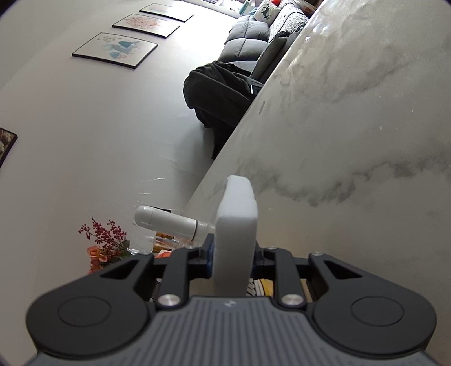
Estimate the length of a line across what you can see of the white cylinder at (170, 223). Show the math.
Actual span ≈ 6.5 cm
Edges: (167, 234), (174, 213)
Span in the image = √((174 − 167)² + (234 − 213)²) = 22 px
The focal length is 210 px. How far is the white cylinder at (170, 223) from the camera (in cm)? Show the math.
Distance = focal length × actual span ÷ span in the image = 210 × 6.5 ÷ 22 = 62.0 cm
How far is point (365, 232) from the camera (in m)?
0.115
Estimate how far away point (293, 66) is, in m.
0.288
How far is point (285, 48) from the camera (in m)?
0.928
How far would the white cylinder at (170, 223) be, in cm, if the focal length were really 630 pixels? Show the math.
Distance = focal length × actual span ÷ span in the image = 630 × 6.5 ÷ 22 = 186.1 cm
